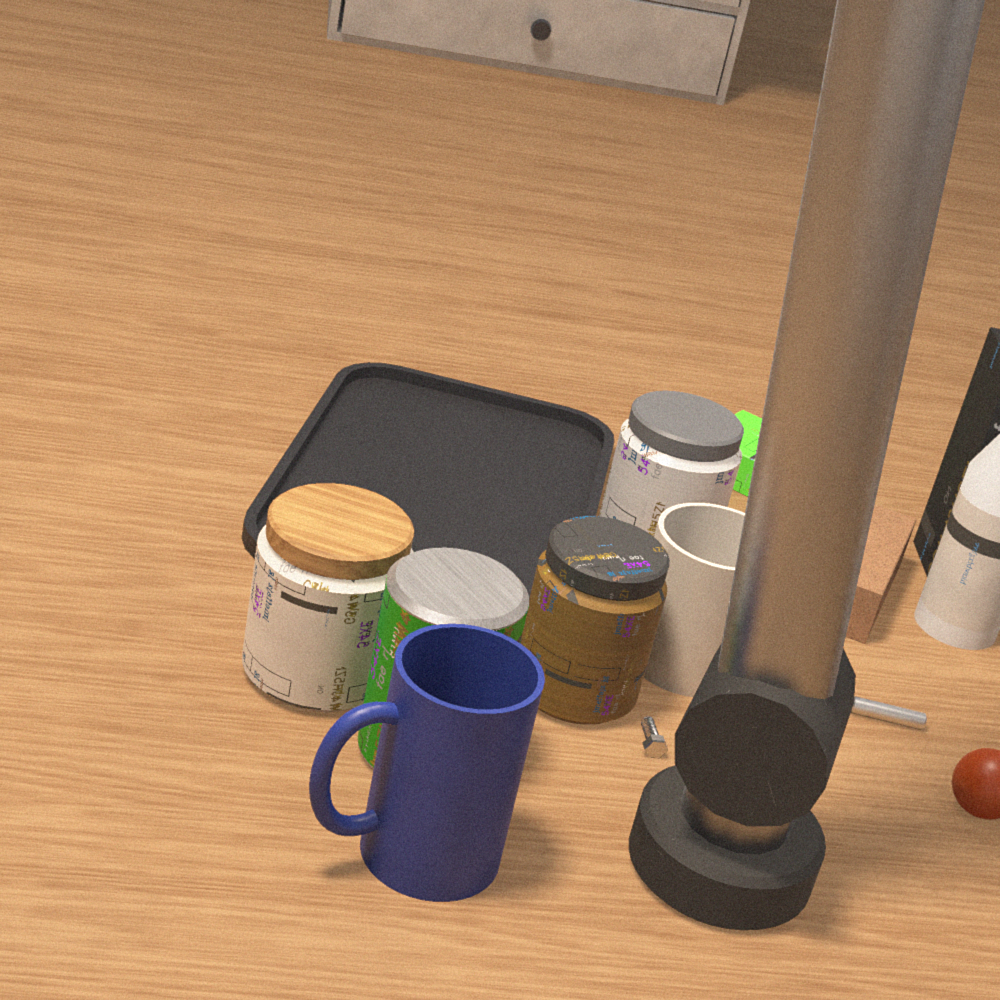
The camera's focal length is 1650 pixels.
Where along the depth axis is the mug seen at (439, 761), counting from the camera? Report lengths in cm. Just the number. 75.5
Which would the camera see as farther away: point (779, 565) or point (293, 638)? point (293, 638)
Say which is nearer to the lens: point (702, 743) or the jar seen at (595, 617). point (702, 743)
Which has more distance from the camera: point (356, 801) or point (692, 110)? point (692, 110)
